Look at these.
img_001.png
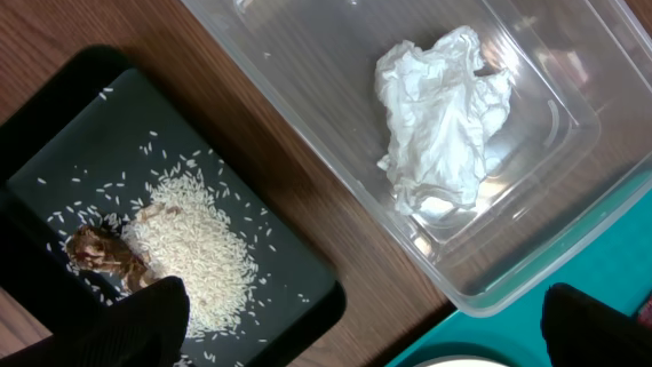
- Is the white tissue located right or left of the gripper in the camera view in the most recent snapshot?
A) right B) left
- A) right
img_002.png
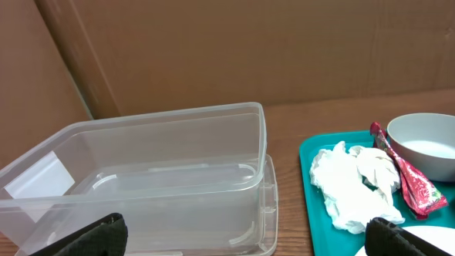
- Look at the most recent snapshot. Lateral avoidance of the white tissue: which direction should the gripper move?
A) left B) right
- A) left
